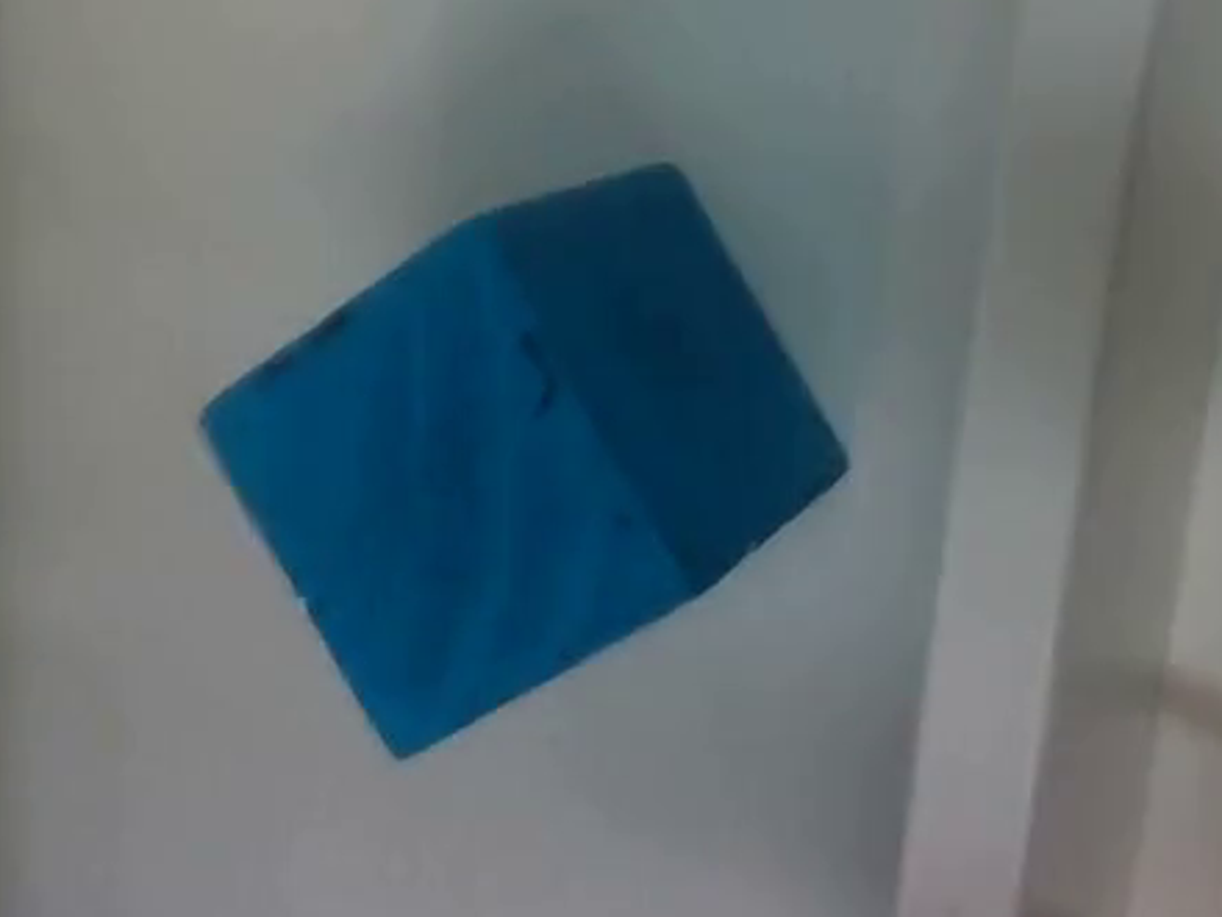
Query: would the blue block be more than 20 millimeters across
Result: Yes
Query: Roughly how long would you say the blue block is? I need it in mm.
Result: 72
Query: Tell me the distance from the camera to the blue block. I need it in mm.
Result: 192
